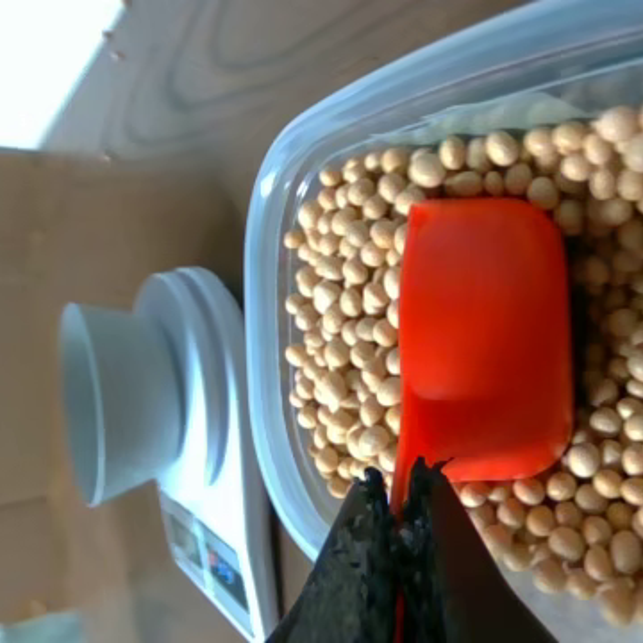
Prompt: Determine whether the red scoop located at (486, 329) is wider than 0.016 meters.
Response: yes

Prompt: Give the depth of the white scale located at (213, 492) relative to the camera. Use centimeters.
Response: about 34.2 centimeters

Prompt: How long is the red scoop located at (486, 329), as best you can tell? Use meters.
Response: about 0.055 meters

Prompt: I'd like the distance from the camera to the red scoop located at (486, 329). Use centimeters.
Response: about 10.8 centimeters

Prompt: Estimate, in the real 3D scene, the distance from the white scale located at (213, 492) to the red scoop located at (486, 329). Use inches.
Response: about 11.1 inches

